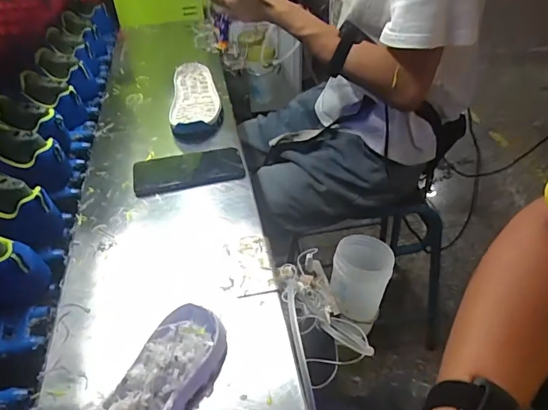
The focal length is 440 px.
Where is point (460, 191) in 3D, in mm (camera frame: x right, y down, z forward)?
(683, -48, 1625)

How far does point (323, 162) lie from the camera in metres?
0.844

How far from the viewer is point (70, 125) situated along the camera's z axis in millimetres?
825

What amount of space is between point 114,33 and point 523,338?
1264 millimetres

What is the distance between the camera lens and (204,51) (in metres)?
1.028

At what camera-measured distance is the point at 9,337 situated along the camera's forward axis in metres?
0.508

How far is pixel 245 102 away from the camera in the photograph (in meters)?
1.132

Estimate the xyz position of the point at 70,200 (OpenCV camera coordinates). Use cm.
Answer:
(-32.4, -0.8, 70.7)

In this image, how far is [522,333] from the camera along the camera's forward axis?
32.6 cm

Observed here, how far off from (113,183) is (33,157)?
0.138 m

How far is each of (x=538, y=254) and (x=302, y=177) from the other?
1.682 feet

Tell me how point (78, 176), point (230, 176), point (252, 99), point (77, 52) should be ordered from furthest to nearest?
point (252, 99) > point (77, 52) > point (78, 176) > point (230, 176)

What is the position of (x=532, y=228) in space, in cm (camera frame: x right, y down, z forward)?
(21.9, 2.0, 37.7)

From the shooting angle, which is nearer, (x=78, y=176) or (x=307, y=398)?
(x=307, y=398)

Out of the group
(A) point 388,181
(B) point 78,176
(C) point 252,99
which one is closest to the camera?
(B) point 78,176

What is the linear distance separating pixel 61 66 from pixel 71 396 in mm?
711

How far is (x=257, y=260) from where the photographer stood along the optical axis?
1.706 feet

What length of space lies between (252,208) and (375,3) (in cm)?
38.1

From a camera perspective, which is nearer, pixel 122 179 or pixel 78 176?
pixel 122 179

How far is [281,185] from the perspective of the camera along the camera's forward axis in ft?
2.775

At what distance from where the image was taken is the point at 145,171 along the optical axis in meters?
0.648

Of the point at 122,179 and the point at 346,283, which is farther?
the point at 122,179

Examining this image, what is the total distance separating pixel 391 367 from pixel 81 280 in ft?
2.950
